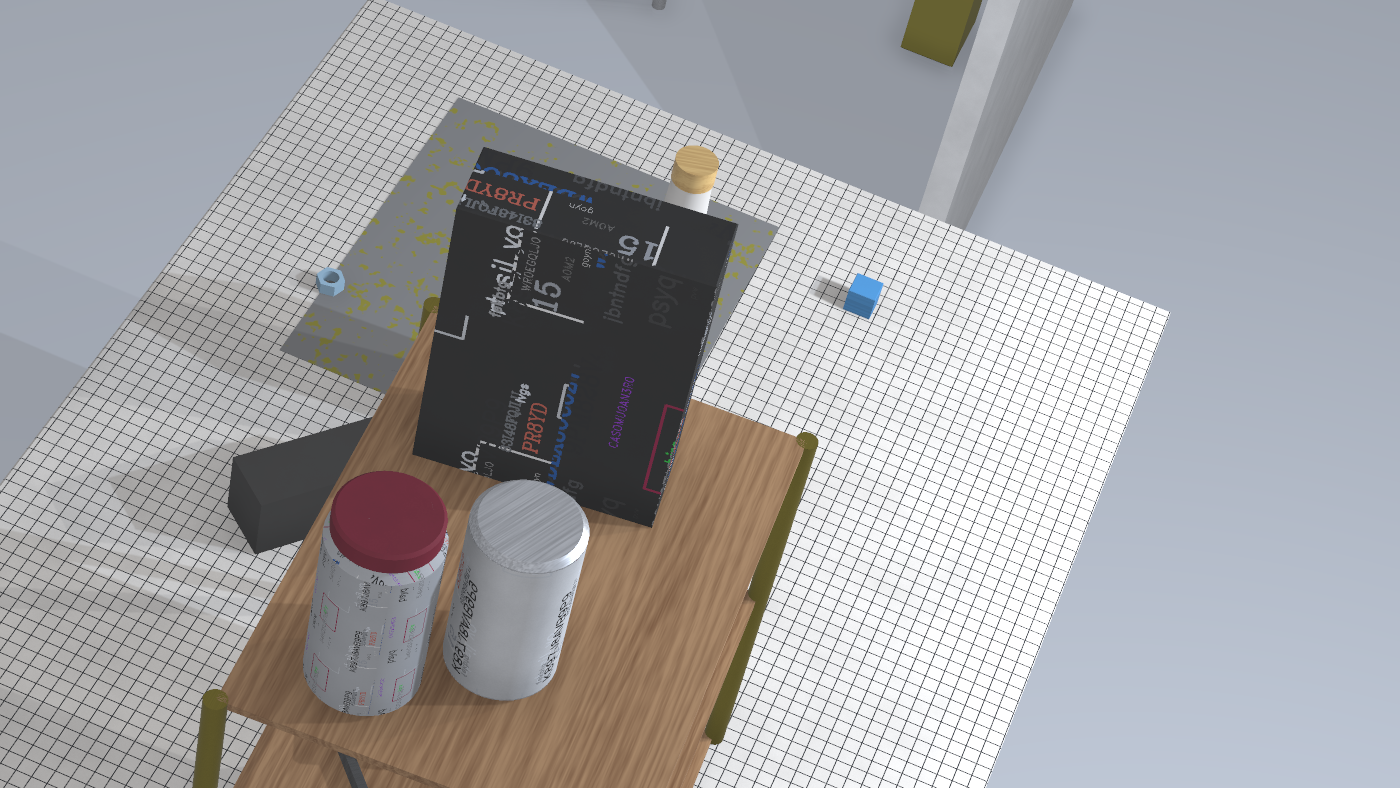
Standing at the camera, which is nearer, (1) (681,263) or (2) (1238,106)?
(1) (681,263)

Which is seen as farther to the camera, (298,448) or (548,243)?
(298,448)

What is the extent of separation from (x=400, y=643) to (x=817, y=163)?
7.691 ft

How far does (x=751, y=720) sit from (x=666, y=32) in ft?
6.683

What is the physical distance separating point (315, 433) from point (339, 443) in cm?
1.9

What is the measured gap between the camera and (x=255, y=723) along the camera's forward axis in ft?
6.850

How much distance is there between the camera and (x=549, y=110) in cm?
255.8

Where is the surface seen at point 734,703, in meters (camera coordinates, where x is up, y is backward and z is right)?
(-0.211, -2.120, 0.024)

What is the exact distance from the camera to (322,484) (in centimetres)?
217.1

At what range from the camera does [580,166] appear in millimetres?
2519

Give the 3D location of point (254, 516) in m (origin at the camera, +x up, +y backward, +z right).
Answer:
(-0.085, -2.166, -0.311)

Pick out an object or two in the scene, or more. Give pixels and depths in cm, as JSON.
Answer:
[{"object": "nut", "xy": [330, 276], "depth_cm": 237.6}, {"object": "jar", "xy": [375, 593], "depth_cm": 163.9}]

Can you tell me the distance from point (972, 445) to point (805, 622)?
9.35 inches

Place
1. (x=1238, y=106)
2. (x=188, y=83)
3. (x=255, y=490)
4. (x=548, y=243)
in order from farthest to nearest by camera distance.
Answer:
(x=1238, y=106) → (x=188, y=83) → (x=255, y=490) → (x=548, y=243)

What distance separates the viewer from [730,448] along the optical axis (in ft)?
6.276

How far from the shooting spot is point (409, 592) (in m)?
1.644

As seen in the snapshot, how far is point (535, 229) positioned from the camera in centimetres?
171.1

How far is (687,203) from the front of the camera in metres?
2.108
